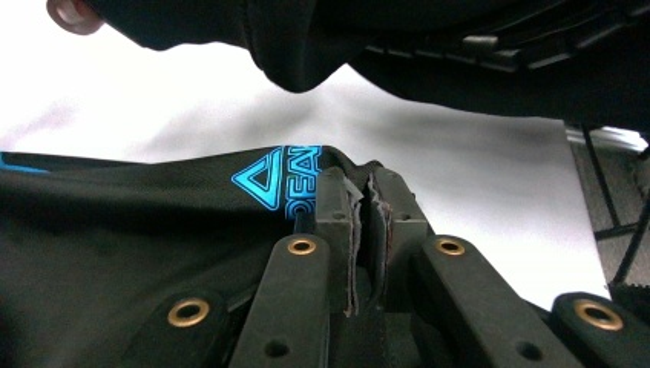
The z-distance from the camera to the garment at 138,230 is 16 cm.
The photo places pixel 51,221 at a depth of 16 cm.
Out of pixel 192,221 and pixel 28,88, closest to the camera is pixel 192,221.
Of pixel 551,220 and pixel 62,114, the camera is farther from pixel 62,114.
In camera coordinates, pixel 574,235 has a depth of 17 cm.
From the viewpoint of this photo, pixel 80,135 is 20 cm away.
